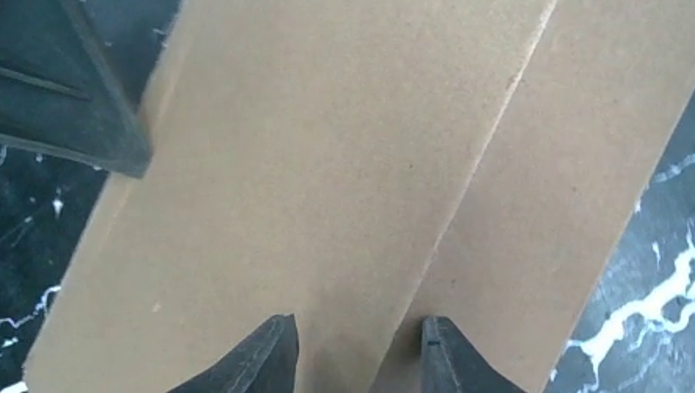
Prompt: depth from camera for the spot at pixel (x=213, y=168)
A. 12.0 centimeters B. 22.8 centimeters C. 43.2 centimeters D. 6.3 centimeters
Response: B. 22.8 centimeters

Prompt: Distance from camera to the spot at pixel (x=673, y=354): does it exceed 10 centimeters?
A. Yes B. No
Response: A. Yes

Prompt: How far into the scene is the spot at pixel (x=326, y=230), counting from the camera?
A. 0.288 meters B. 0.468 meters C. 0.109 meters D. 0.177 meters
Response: D. 0.177 meters

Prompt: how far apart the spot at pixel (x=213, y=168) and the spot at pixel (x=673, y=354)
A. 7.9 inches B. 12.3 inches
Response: A. 7.9 inches

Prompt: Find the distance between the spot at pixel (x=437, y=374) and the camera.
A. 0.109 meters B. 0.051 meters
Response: A. 0.109 meters

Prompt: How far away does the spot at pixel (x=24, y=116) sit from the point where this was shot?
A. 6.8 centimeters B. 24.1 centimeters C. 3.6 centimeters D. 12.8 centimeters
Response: B. 24.1 centimeters

